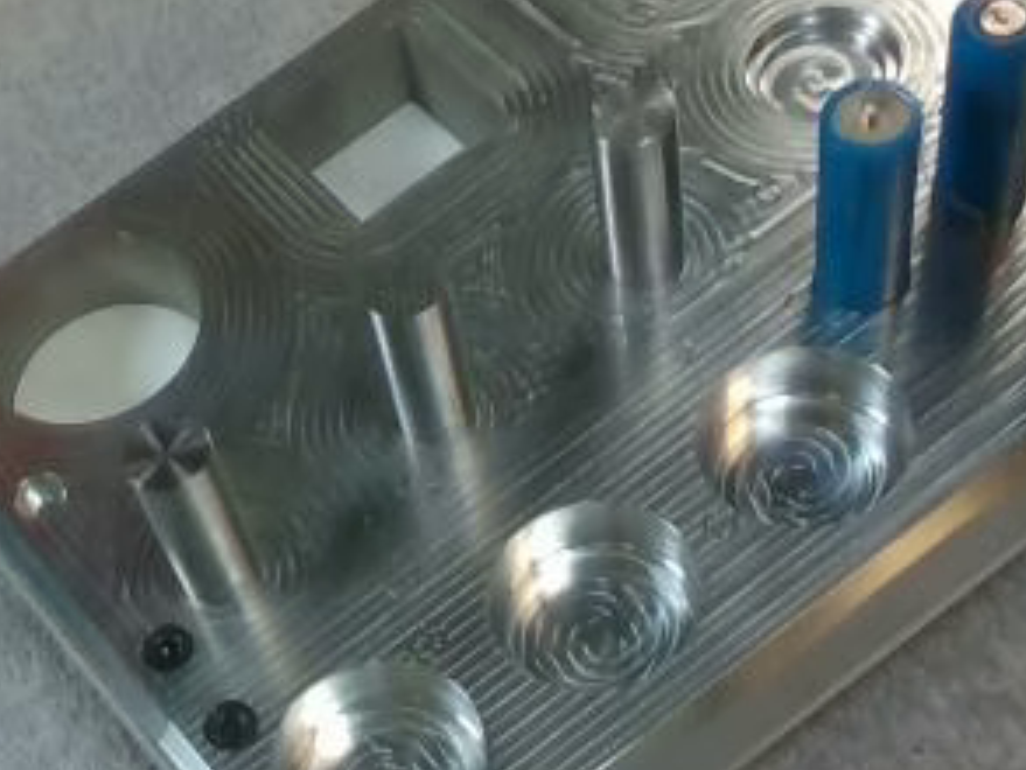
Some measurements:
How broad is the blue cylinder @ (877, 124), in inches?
0.7in

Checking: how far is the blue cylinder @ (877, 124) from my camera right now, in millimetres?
383mm

